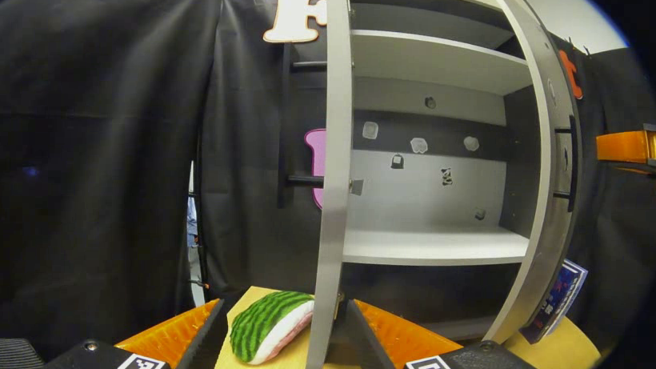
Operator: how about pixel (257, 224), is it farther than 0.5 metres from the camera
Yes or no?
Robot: Yes.
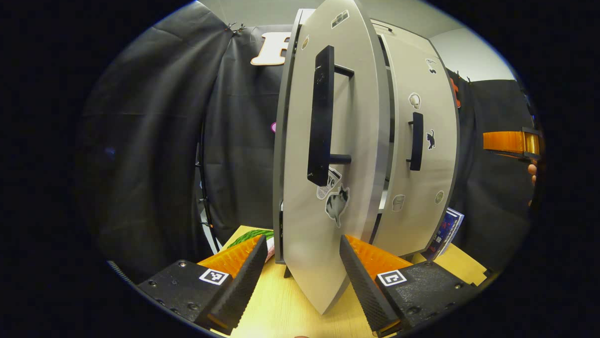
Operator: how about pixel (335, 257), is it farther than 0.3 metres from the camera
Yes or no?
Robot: No.
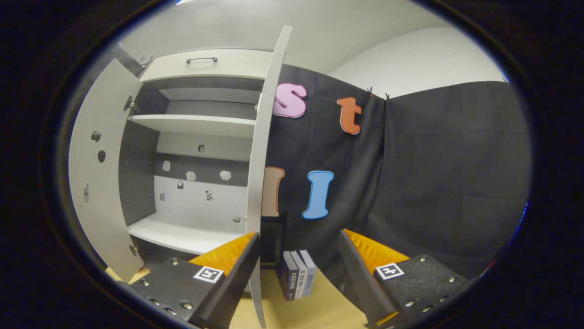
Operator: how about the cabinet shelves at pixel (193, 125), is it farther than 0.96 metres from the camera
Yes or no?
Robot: No.
